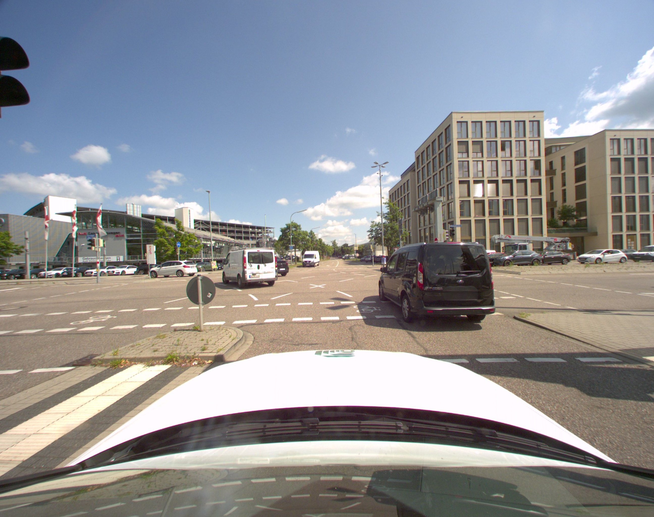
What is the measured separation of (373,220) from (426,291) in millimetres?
43177

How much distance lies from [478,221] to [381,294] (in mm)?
43021

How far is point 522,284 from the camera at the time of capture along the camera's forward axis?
37.1 ft

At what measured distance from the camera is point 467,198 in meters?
43.6

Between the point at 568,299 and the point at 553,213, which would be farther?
the point at 553,213

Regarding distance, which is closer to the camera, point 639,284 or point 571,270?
point 639,284

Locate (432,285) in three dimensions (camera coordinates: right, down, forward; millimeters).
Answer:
(1964, 554, 4786)

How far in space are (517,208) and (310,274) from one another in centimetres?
4425

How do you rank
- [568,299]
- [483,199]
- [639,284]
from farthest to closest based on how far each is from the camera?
[483,199], [639,284], [568,299]

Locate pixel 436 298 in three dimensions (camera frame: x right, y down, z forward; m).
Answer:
(2.05, 0.80, 4.77)

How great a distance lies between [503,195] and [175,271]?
51567 mm

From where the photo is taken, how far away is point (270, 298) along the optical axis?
29.6 feet

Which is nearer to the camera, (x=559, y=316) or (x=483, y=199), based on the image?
(x=559, y=316)

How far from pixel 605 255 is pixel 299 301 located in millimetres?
33355

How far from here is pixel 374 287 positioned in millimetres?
11318

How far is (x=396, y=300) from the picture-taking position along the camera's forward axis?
676 cm

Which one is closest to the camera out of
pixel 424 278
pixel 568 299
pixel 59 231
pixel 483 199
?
pixel 424 278

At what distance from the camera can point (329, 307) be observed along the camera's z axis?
7370mm

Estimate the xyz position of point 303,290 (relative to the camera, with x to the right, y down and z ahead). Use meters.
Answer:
(-1.29, 1.47, 11.05)

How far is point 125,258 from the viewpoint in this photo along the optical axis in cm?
4775

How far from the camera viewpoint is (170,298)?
9822 mm

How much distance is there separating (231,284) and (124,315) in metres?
7.02

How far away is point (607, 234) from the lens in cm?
4536
